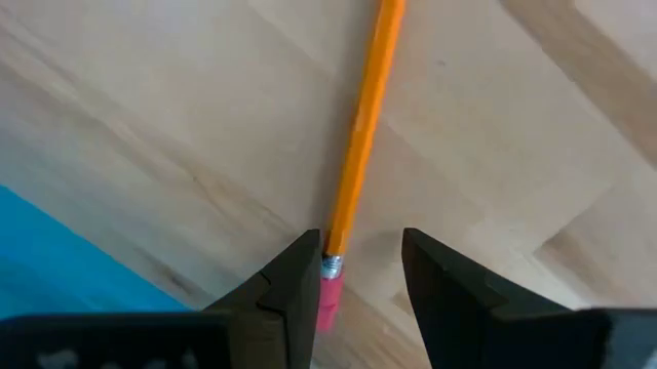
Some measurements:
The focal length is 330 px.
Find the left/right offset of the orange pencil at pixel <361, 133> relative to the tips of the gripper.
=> Left: 0.2 centimeters
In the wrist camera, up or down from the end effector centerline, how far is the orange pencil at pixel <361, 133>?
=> Up: 3.6 centimeters
